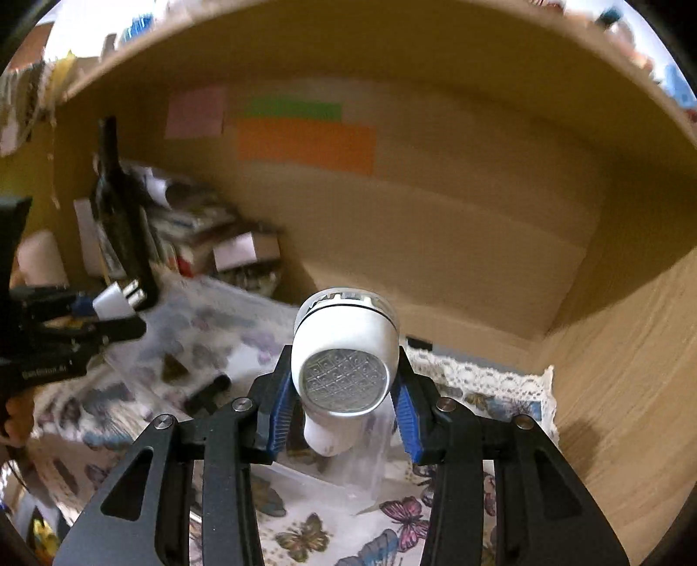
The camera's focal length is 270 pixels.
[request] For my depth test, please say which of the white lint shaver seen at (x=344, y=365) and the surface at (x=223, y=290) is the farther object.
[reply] My answer is the surface at (x=223, y=290).
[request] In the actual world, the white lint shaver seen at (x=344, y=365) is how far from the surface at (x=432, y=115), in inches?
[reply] They're about 11.6 in apart.
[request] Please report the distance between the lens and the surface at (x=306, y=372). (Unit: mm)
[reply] About 90 mm from the camera.
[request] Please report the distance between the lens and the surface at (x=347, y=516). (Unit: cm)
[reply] Somewhere near 16.7 cm.
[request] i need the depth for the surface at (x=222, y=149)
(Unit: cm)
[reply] Around 34.8 cm.
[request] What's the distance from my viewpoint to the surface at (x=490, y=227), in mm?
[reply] 291 mm or so.
